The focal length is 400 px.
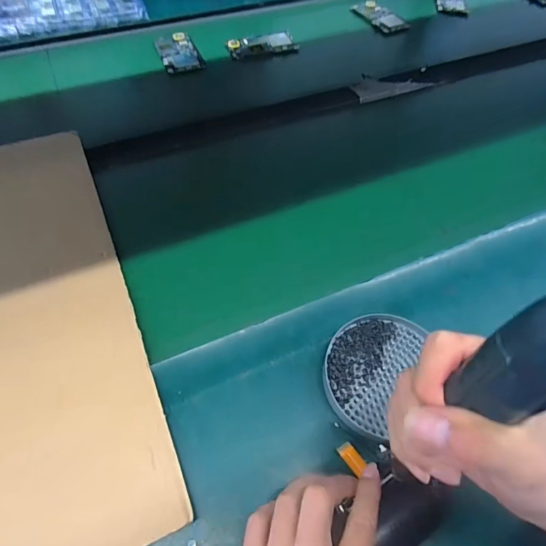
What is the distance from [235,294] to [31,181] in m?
0.29

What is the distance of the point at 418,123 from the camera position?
2.400 ft

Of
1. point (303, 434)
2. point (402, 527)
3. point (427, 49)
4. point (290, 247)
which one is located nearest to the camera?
point (402, 527)

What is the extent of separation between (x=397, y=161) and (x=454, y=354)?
25.97 inches

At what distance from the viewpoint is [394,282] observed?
1.403ft

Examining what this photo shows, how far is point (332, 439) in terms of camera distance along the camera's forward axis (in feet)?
1.16

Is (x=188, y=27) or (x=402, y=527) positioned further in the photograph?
(x=188, y=27)

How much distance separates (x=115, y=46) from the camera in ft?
2.37

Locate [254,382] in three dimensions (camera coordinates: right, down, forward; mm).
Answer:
(-17, 102, 372)

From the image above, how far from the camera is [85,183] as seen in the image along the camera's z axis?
1.663 ft

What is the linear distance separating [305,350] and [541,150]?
48.3 cm

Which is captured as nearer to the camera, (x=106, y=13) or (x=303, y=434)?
(x=303, y=434)

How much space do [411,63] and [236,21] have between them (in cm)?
52.3

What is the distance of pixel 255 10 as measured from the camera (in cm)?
82.1

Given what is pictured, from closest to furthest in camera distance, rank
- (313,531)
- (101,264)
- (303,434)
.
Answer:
(313,531), (303,434), (101,264)

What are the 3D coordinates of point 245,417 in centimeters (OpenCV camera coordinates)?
(-2.5, 12.9, 35.7)

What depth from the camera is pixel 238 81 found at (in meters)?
0.71

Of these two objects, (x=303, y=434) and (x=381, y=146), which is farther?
(x=381, y=146)

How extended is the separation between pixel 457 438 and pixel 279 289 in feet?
1.07

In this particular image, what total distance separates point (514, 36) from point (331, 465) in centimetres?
108.5

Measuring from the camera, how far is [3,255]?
0.44m

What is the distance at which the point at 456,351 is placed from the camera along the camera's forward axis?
0.20 meters

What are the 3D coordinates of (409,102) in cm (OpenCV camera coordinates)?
(24.5, -30.7, 71.8)
